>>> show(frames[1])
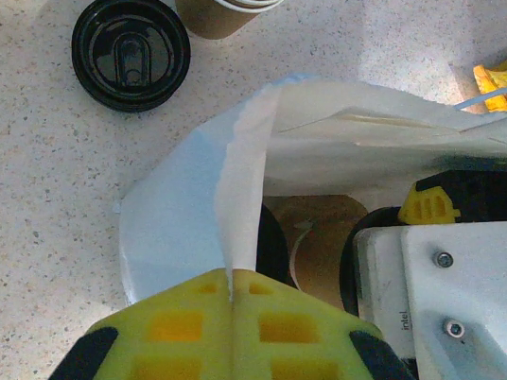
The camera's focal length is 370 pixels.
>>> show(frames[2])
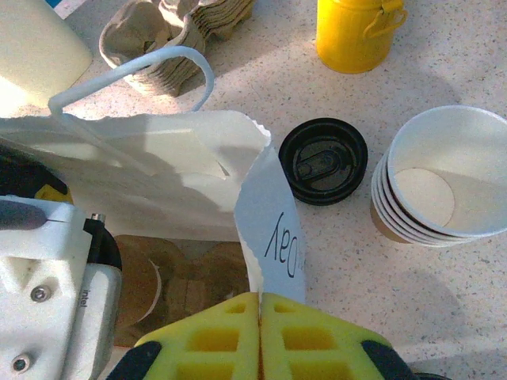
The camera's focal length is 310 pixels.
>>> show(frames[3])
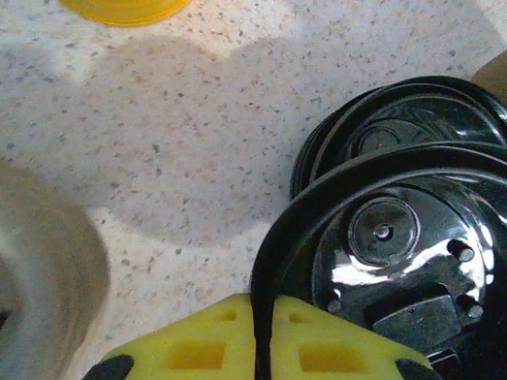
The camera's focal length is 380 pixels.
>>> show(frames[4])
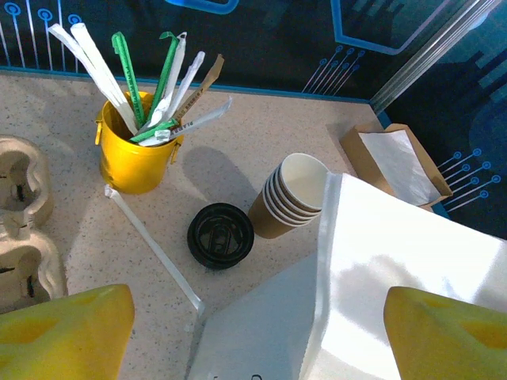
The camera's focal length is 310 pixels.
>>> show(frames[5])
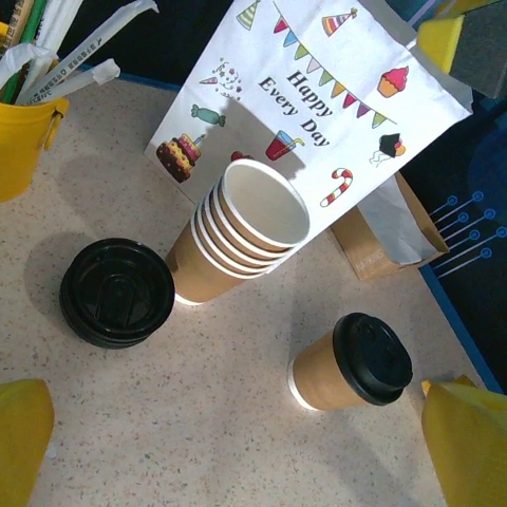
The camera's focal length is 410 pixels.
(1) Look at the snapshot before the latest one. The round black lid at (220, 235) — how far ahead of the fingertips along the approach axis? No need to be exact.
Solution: 30 cm
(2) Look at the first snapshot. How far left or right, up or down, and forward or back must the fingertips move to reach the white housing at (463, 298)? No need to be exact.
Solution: 7 cm right / 2 cm down / 1 cm forward
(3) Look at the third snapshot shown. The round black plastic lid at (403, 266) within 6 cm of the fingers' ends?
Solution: Yep
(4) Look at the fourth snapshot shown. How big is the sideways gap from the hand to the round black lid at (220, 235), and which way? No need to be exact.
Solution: 5 cm left
